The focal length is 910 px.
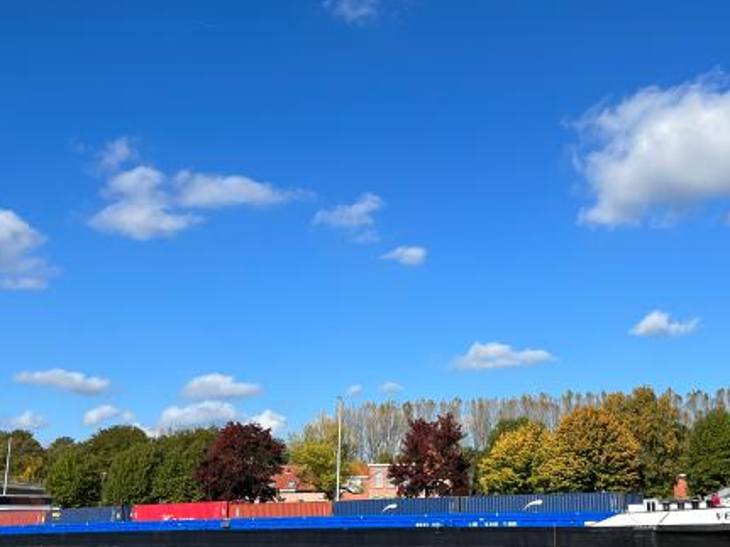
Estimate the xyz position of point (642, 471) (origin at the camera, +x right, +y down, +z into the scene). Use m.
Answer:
(23.34, 16.71, 74.47)

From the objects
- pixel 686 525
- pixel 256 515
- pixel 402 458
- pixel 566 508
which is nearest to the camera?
pixel 686 525

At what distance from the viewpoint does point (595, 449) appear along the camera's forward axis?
235 feet

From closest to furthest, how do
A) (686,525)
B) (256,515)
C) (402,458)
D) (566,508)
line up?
1. (686,525)
2. (566,508)
3. (256,515)
4. (402,458)

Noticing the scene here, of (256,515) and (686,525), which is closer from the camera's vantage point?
(686,525)

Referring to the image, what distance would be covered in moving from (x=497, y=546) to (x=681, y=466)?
36042 millimetres

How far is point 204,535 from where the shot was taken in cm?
6329

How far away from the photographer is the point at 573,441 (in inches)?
2862

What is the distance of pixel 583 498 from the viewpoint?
47404 millimetres

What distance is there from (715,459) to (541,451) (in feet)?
47.9

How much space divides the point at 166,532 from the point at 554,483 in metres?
30.1

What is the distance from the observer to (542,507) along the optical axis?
4858 centimetres

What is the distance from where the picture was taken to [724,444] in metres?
72.2

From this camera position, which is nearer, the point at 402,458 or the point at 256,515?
the point at 256,515

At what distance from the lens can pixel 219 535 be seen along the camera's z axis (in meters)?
62.3

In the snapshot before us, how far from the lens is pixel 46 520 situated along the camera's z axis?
3056 inches

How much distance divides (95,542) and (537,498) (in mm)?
37183

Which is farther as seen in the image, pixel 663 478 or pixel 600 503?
pixel 663 478

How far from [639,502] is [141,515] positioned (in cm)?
4125

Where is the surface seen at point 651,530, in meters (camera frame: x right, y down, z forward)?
(13.40, 12.09, 41.43)

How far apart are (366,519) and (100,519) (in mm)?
28136

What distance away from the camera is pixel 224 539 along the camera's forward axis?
204 feet

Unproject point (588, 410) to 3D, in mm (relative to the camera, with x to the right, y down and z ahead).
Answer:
(18848, 11621, 75090)
